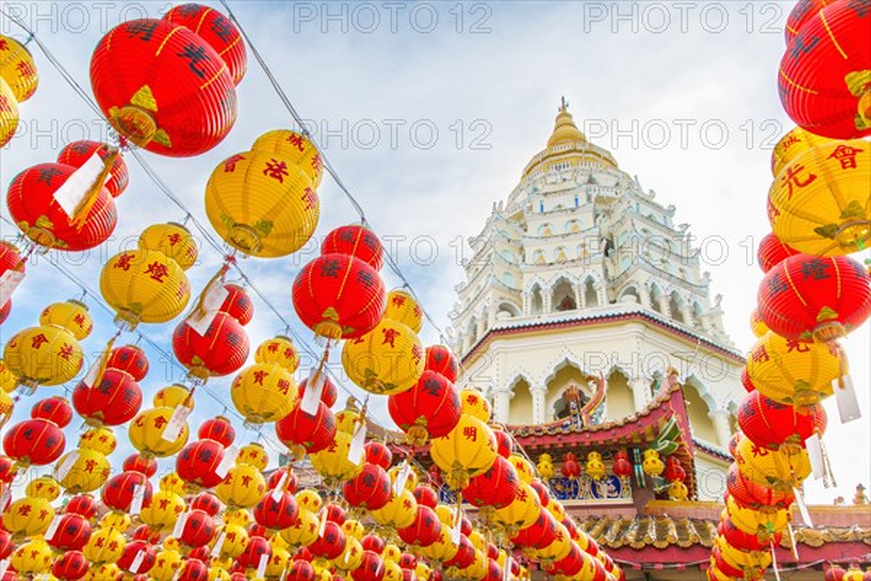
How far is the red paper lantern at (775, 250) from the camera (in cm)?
455.1
